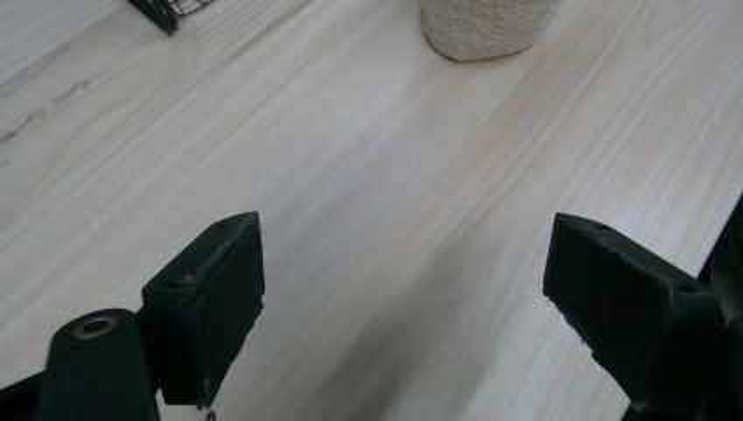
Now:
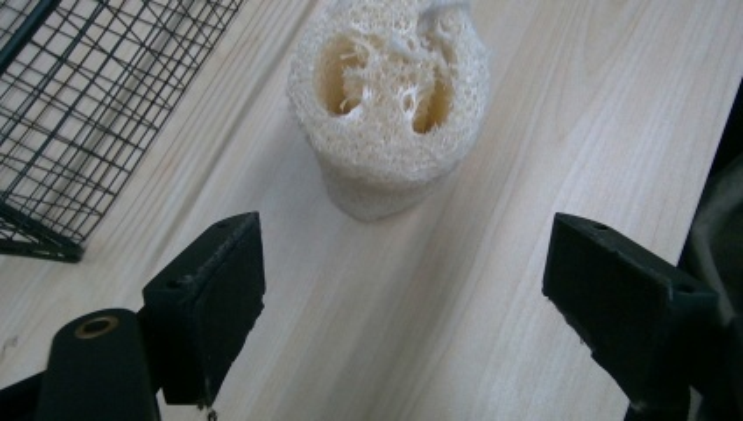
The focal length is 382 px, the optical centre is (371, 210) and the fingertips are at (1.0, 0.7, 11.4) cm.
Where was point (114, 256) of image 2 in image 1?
[204, 40]
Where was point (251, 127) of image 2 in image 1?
out of view
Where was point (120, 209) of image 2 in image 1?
[223, 4]
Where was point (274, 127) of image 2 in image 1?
out of view
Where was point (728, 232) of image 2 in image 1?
out of view
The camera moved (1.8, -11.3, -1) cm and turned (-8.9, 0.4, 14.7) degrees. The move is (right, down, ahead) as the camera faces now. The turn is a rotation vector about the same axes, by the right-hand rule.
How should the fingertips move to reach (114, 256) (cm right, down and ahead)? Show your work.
In image 1: (204, 40)
Lens distortion: small
Without the rotation = (204, 40) rotated by (8.9, -0.4, -14.7) degrees = (139, 17)
Disparity in y = 17 - 256 = -239 px
Pixels from centre = 17 - 210 = -193 px
Depth = (focal length · move down - pixels from centre · move ahead) / disparity = (382 · (-11.3) - (-193) · (-1)) / (-239) = (-4316.6 - 193) / (-239) = -4509.6 / (-239) = 18.9 cm
Right of the camera ≈ -12.9 cm
Down from the camera ≈ 2.3 cm
From the fingertips = (right, down, depth) - fingertips = (-12.9, 2.3, 18.9) - (1.0, 0.7, 11.4) = (-13.9, 1.6, 7.5) cm
Is that point where the fingertips would close? no
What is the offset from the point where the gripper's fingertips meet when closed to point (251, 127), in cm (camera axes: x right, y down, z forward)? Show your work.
In image 1: out of view, so can't triangulate
Depth ≈ 19.6 cm
Right of the camera = (x - centre x) · depth / focal length = (251 - 371) · 19.6 / 382 = -6.2 cm
Down from the camera = (y - centre y) · depth / focal length = (127 - 210) · 19.6 / 382 = -4.3 cm
From the fingertips = (right, down, depth) - fingertips = (-6.2, -4.3, 19.6) - (1.0, 0.7, 11.4) = (-7.2, -5.0, 8.2) cm
Is that point where the fingertips would close? no
